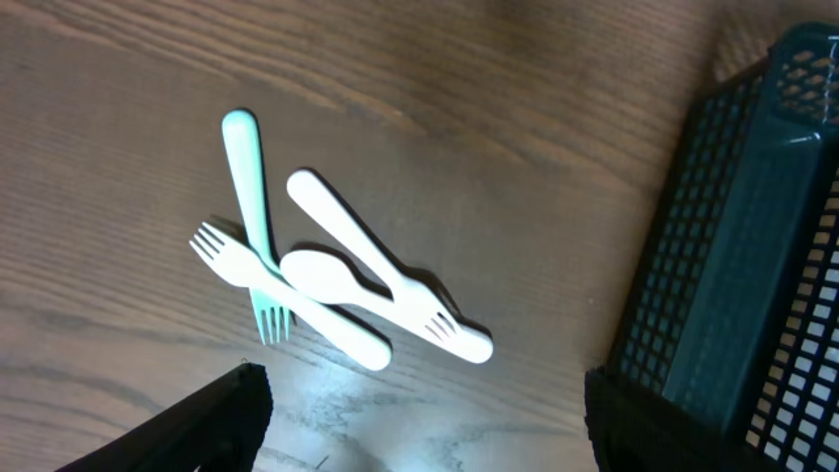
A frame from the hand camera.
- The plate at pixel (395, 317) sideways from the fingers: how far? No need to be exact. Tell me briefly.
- I don't see a plate.
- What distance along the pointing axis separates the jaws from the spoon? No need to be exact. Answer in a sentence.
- Only counting the approach direction, the spoon is forward of the fingertip plane by 179 mm.
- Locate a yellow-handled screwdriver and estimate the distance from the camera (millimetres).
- I can't find the yellow-handled screwdriver in this picture.
